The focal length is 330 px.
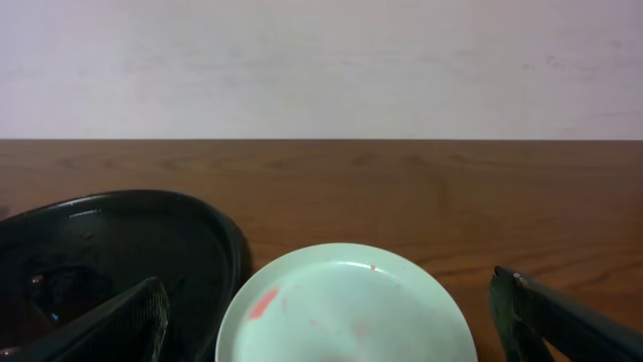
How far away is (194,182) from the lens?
0.497 m

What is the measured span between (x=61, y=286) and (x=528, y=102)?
709mm

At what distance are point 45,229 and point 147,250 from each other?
144 mm

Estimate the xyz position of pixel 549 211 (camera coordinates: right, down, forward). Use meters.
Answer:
(0.294, 0.041, 0.412)

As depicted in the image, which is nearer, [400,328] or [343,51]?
[400,328]

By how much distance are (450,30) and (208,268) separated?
49.7cm

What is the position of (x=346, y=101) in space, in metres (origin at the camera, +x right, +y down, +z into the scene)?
(0.049, -0.138, 0.574)

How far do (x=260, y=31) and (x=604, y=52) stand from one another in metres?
0.550

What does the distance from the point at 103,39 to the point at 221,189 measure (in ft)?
1.124

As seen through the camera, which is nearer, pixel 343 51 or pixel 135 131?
pixel 343 51

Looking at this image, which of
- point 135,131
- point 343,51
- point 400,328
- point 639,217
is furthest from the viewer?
point 135,131

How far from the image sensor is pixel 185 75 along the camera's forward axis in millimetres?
565

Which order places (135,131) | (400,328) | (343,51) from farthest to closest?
(135,131) → (343,51) → (400,328)

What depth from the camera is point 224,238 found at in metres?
0.359

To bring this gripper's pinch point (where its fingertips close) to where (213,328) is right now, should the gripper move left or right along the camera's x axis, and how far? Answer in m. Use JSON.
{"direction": "left", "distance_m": 0.084}

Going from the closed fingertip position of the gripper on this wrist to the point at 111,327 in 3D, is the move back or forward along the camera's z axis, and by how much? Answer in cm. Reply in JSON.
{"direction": "back", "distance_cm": 2.3}

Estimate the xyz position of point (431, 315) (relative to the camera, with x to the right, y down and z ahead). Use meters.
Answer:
(0.092, 0.110, 0.263)

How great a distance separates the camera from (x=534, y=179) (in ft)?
1.581

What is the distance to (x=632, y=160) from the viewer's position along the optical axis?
20.62 inches

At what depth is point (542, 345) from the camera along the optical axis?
0.080m

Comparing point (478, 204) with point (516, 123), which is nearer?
point (478, 204)

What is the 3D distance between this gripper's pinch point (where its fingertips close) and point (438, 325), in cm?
20.2

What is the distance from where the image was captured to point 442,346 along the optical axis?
9.52 inches

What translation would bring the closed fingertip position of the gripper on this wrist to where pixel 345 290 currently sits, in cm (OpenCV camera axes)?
(2.4, 6.5, 19.9)

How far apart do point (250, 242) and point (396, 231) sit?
170 mm

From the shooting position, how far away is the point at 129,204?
0.425 metres

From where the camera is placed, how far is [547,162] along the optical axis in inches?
20.67
